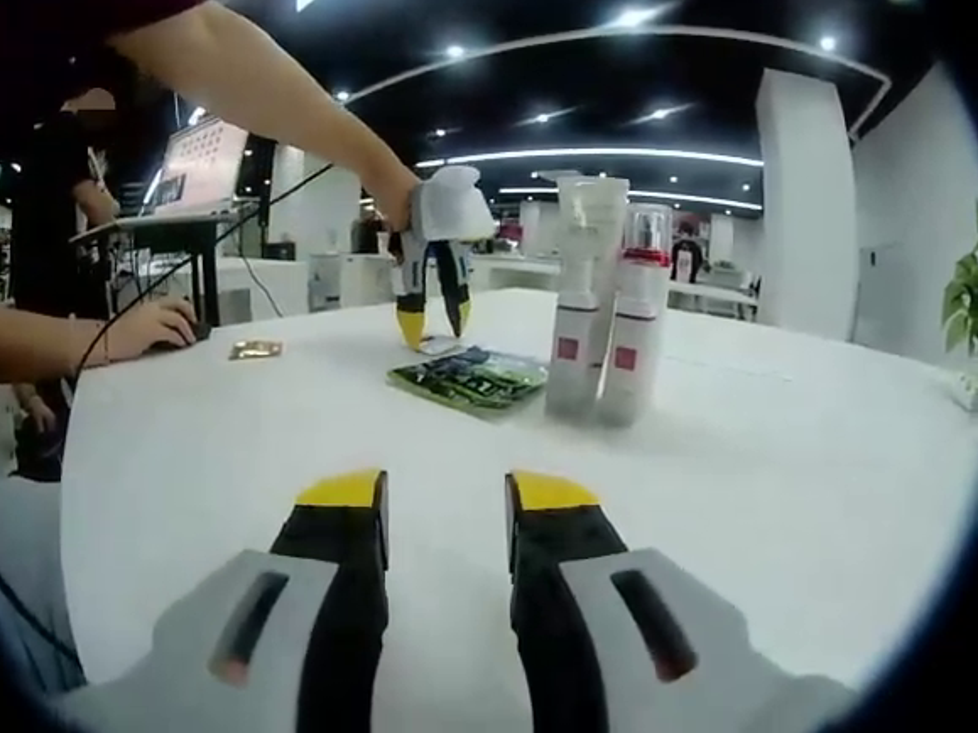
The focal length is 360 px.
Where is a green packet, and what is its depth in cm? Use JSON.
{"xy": [482, 382], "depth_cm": 32.1}
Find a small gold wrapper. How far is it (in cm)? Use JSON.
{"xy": [257, 348], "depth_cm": 38.4}
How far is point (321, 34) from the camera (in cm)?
232.1
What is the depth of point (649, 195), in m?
4.72
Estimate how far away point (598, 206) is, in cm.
25.5
